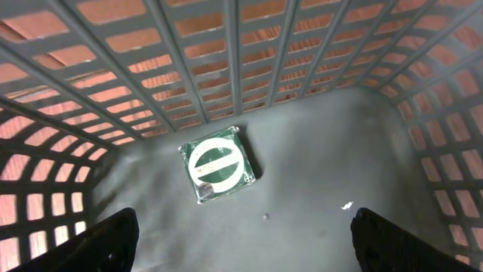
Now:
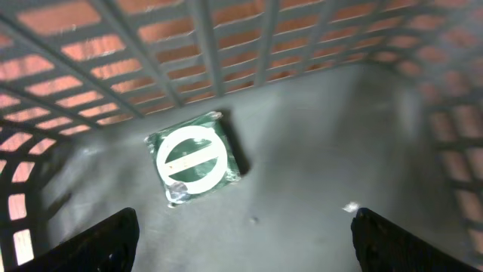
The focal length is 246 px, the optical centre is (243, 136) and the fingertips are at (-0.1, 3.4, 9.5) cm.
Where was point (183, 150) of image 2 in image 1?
[209, 157]
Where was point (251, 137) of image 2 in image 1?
[263, 147]
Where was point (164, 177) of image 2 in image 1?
[194, 179]
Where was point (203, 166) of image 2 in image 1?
[225, 170]
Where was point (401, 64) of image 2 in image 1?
[385, 87]
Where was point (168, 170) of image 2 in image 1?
[197, 173]
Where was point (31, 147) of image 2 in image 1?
[90, 154]
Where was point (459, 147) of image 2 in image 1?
[435, 155]
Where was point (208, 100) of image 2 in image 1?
[228, 118]
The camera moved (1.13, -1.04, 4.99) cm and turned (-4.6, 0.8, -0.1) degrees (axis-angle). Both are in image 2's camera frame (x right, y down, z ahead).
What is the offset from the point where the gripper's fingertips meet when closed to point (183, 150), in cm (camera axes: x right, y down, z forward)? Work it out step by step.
In image 1: (209, 157)
Lens distortion: small
Corrected for the turn = (209, 157) rotated by (4.6, -0.8, 0.1) degrees = (206, 137)
Parallax in x = 206 − 183 = 23 px
Pixels from centre = 206 − 243 = -37 px
Depth = (focal length × move right − pixels from centre × move ahead) ÷ parallax = (246 × 1.13 − (-37) × 4.99) ÷ 23 = (277.98 − (-184.63)) ÷ 23 = 462.61 ÷ 23 = 20.1 cm
Right of the camera = (x − centre x) × depth ÷ focal length = (183 − 243) × 20.1 ÷ 246 = -4.9 cm
Down from the camera = (y − centre y) × depth ÷ focal length = (150 − 136) × 20.1 ÷ 246 = 1.1 cm
From the fingertips = (right, down, depth) − fingertips = (-4.9, 1.1, 20.1) − (-0.1, 3.4, 9.5) = (-4.8, -2.3, 10.6) cm
Between the fingers? no
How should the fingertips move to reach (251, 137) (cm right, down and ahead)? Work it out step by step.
In image 1: (263, 147)
Lens distortion: small, but there's too little parallax to triangulate reliably
Depth by eye ≈ 23.1 cm
Right of the camera = (x − centre x) × depth ÷ focal length = (251 − 243) × 23.1 ÷ 246 = 0.8 cm
Down from the camera = (y − centre y) × depth ÷ focal length = (137 − 136) × 23.1 ÷ 246 = 0.1 cm
From the fingertips = (right, down, depth) − fingertips = (0.8, 0.1, 23.1) − (-0.1, 3.4, 9.5) = (0.9, -3.3, 13.6) cm
Between the fingers? no
